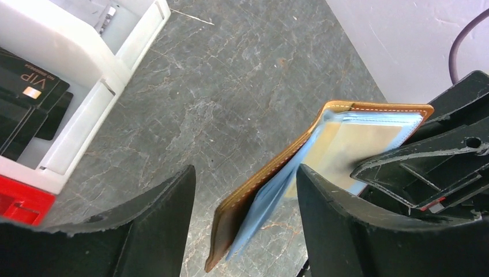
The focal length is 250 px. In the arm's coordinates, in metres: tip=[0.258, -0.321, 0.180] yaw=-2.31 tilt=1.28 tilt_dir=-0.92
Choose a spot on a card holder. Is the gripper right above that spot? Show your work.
Card holder: at (233, 209)
Going straight down, the gripper lands at: (245, 170)
Gap right in the picture ≈ -0.014 m
Gap up in the picture ≈ -0.023 m
Picture right, in the arm's axes = (cos(yaw), sin(yaw)) = (cos(-2.31), sin(-2.31)) = (-0.674, -0.739)
Picture up, in the arm's axes = (-sin(yaw), cos(yaw)) = (0.739, -0.674)
Move = gap right * picture right + gap up * picture up = -0.014 * (-0.674, -0.739) + (-0.023) * (0.739, -0.674) = (-0.008, 0.026) m
New position = tip + move = (0.258, -0.321) + (-0.008, 0.026) = (0.250, -0.295) m
Length of the move = sqrt((-0.008)^2 + 0.026^2) = 0.027 m
Lined up (within 0.02 m)? 0.027 >= 0.02, so no
